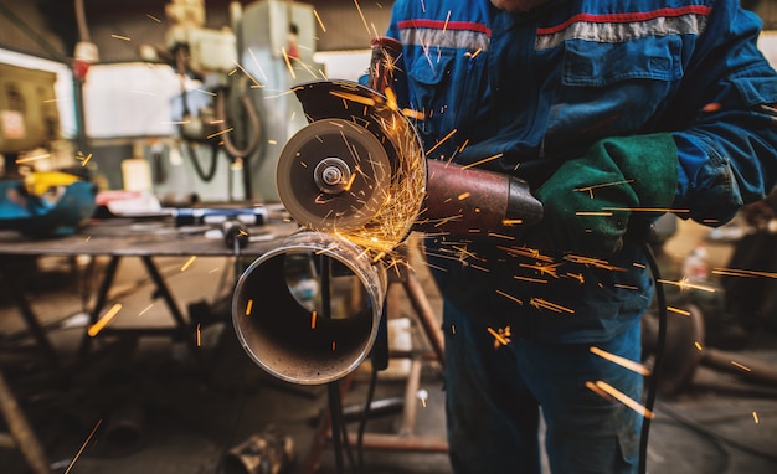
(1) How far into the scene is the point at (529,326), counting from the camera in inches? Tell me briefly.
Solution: Somewhere near 30.2 in.
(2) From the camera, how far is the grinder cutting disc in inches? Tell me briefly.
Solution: It's 22.5 in away.
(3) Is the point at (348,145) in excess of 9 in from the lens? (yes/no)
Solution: Yes
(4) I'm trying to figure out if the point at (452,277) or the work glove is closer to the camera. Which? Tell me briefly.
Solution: Closer: the work glove
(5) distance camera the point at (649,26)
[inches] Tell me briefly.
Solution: 26.9 in or so.
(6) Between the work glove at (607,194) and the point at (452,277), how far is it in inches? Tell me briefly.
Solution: It comes to 12.2 in.
